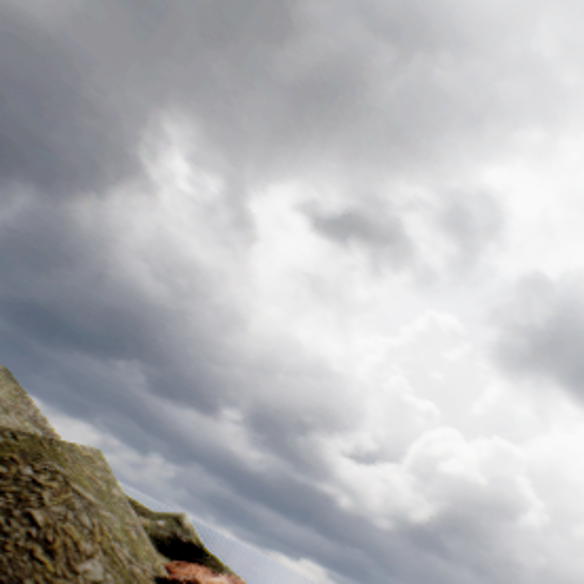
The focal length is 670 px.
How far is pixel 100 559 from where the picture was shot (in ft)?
113

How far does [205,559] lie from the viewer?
188 feet

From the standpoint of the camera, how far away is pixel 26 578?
100 feet

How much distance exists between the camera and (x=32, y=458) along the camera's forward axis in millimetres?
37706

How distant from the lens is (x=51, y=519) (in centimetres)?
3419

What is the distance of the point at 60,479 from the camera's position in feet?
122
